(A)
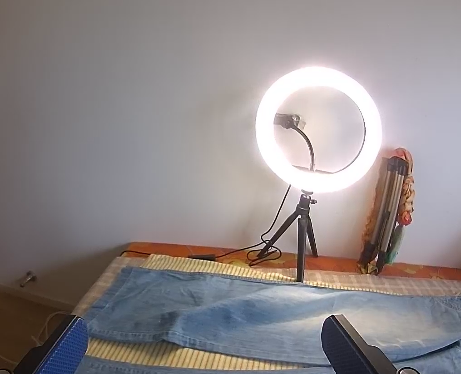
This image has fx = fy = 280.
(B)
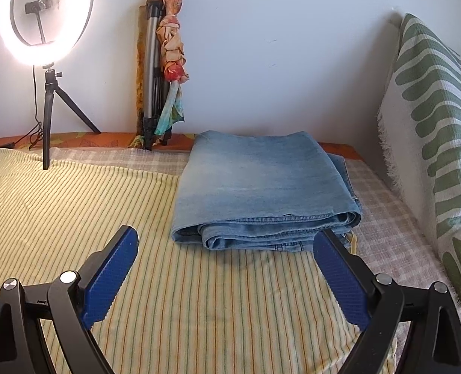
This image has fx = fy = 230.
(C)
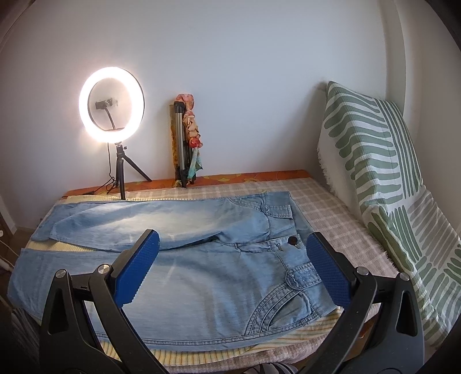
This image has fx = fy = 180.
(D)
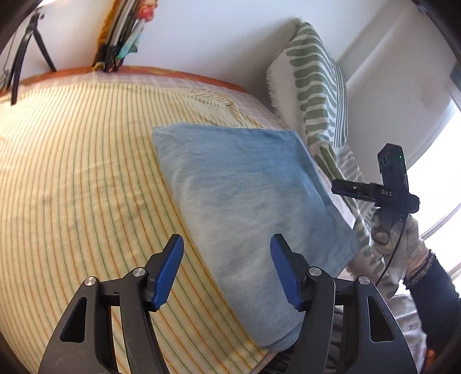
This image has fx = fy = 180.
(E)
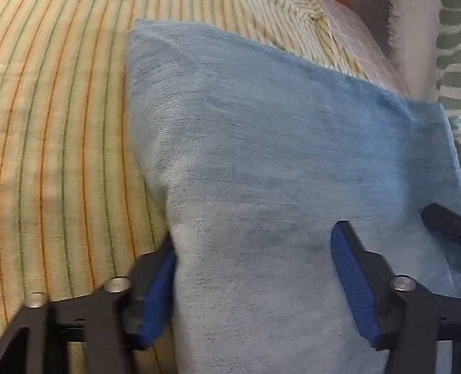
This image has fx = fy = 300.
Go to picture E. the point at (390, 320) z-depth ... 6.4 cm
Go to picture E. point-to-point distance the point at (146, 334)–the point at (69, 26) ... 15.7 cm
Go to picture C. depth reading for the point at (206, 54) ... 47.9 cm
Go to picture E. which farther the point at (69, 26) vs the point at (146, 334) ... The point at (69, 26)
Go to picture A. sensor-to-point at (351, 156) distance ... 63.7 cm
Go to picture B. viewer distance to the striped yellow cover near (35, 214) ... 27.0 cm
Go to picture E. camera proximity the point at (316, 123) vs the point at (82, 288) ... The point at (82, 288)
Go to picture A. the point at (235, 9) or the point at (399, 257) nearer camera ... The point at (235, 9)
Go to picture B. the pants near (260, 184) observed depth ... 34.0 cm
